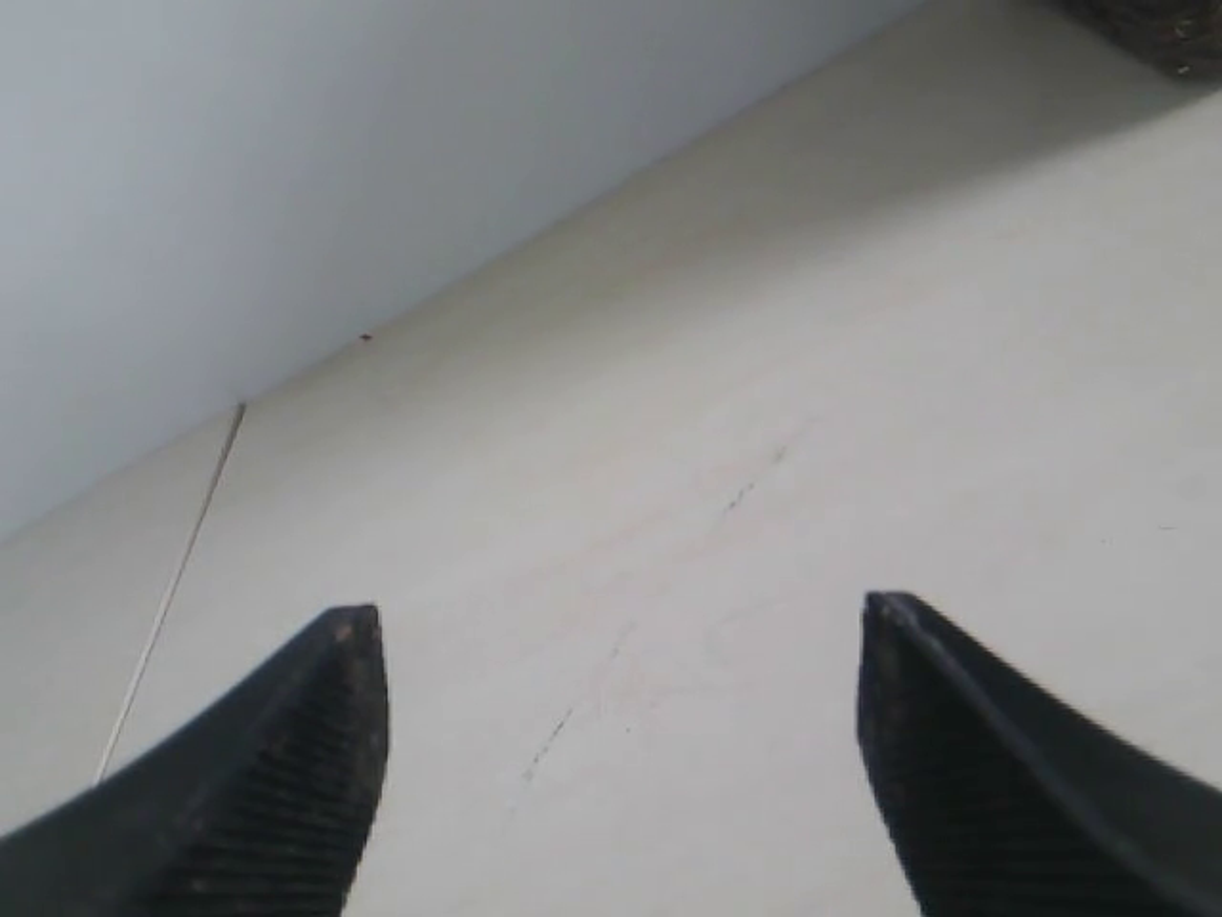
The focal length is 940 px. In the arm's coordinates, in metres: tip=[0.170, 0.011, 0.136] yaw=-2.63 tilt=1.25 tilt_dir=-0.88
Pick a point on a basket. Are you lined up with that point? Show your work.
Basket: at (1173, 37)
Where the gripper would land if lowered straight down: below the picture
Gap right in the picture ≈ 0.196 m
Gap up in the picture ≈ 0.352 m
Picture right, in the arm's axes = (cos(yaw), sin(yaw)) = (cos(-2.63), sin(-2.63)) = (-0.872, -0.490)
Picture up, in the arm's axes = (-sin(yaw), cos(yaw)) = (0.490, -0.872)
Move = gap right × picture right + gap up × picture up = 0.196 × (-0.872, -0.490) + 0.352 × (0.490, -0.872) = (0.002, -0.403) m
Target = tip + move = (0.170, 0.011) + (0.002, -0.403) = (0.172, -0.392) m
Length of the move = √(0.002² + (-0.403)²) = 0.403 m
Lined up (within 0.02 m)? 0.403 ≥ 0.02, so no
